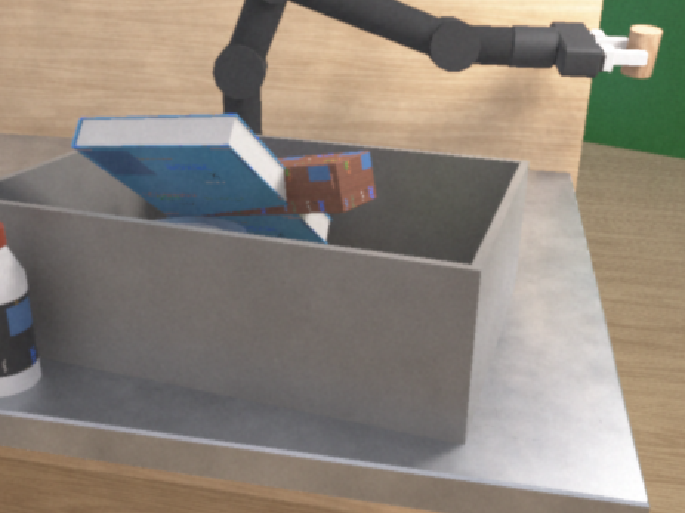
What's the as-the-crow-flies distance from the cylinder at pixel (x=645, y=43) to the book at pixel (x=197, y=169)?
Options: 143.8 centimetres | 59.7 centimetres | 223.2 centimetres | 92.6 centimetres
59.7 centimetres
Give me the depth of the cylinder at pixel (x=645, y=43).
Options: 89.7 centimetres | 385.9 centimetres | 186.1 centimetres | 43.3 centimetres
89.7 centimetres
Pixel (x=324, y=401) to pixel (x=193, y=158), how far?
Options: 7.7 centimetres | 12.3 centimetres | 19.7 centimetres
19.7 centimetres
In this image, which is closer: the book at pixel (x=197, y=169) or pixel (x=465, y=315)?
Options: the book at pixel (x=197, y=169) | pixel (x=465, y=315)
pixel (x=465, y=315)
